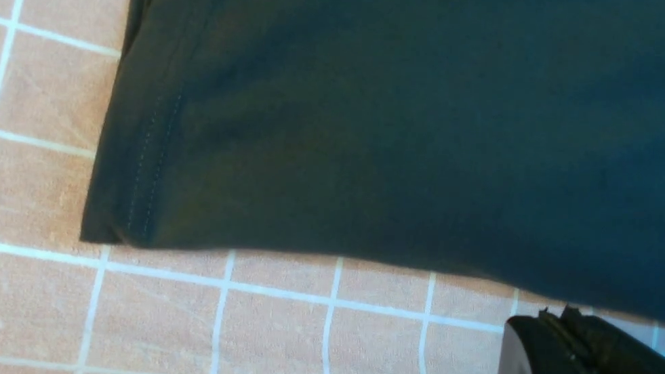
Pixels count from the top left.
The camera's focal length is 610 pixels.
Pixel (28, 81) appears at a camera distance of 22.5cm.
In this photo, of pixel (445, 204) and pixel (645, 7), the one closer to the camera is pixel (445, 204).
Of pixel (508, 116) and pixel (179, 25), the shallower in depth is pixel (179, 25).
Between pixel (164, 327) and pixel (392, 362), the greater distance from the camera belongs to pixel (392, 362).
Pixel (164, 327) lies at a distance from pixel (508, 116) of about 17.4cm.
